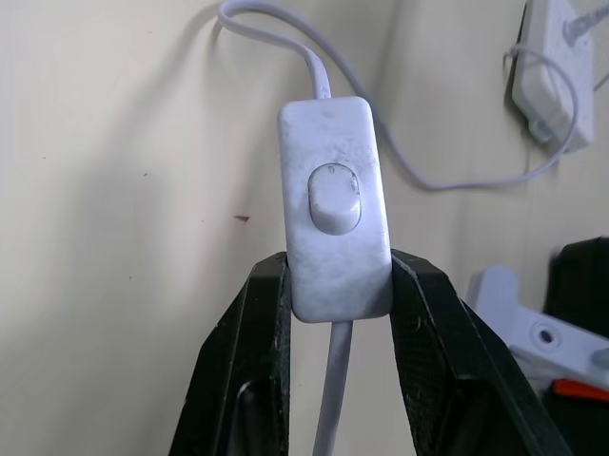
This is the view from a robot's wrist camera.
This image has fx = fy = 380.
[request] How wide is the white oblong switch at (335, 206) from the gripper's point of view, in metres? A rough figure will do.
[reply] 0.01 metres
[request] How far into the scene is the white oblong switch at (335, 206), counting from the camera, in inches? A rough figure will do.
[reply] 3 inches
